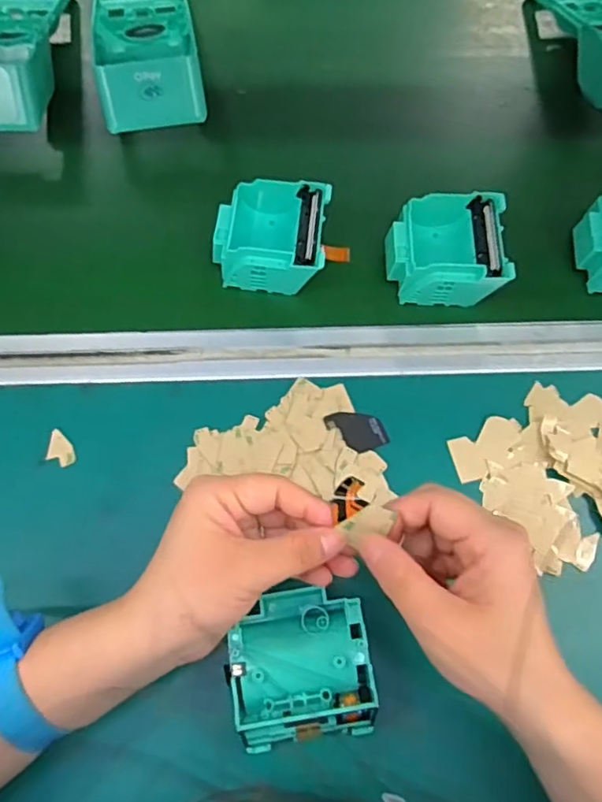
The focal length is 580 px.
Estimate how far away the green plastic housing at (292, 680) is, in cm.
32.1
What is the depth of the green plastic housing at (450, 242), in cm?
42.7
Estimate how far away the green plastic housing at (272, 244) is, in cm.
42.7
